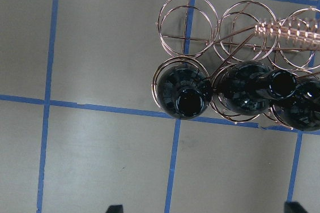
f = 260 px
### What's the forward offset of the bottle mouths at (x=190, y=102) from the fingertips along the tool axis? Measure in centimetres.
8.4

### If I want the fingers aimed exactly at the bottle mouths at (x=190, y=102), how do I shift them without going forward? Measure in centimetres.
0.6 to the left, 6.0 up

